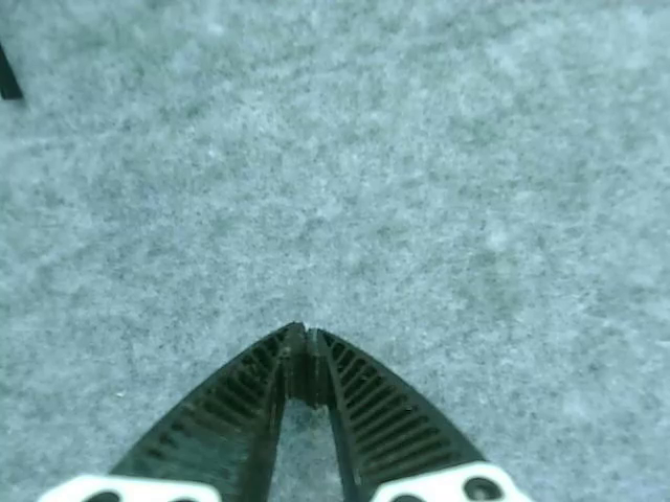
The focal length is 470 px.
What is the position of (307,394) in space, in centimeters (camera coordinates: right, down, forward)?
(-1.0, 3.6, 11.9)

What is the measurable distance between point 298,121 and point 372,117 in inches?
0.80

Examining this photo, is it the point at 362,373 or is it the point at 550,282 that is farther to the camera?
the point at 550,282

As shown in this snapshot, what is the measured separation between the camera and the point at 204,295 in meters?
0.131

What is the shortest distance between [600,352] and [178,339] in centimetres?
11.3

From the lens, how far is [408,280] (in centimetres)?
12.8

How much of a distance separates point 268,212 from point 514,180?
2.64 inches

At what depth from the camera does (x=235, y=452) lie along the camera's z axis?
82 millimetres

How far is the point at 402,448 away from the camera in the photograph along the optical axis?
8.3 centimetres

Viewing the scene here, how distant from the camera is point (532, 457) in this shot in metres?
0.124

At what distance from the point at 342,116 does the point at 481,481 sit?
9.5 cm

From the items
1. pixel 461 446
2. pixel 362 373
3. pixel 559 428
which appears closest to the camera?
pixel 461 446

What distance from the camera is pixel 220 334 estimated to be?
131mm

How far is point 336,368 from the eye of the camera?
0.347 feet

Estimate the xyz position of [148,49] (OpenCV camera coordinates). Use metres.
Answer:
(-0.056, -0.057, 0.134)

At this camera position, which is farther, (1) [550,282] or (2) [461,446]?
(1) [550,282]

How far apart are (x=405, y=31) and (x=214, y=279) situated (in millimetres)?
86

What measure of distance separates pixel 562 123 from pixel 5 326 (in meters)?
0.165

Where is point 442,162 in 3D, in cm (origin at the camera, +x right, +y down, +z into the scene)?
(2.6, -2.4, 12.8)

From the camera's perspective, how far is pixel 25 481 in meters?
0.133

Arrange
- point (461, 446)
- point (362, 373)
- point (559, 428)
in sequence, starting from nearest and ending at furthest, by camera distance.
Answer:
point (461, 446)
point (362, 373)
point (559, 428)

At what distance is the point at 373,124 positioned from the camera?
0.425 ft

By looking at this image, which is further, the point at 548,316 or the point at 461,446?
the point at 548,316
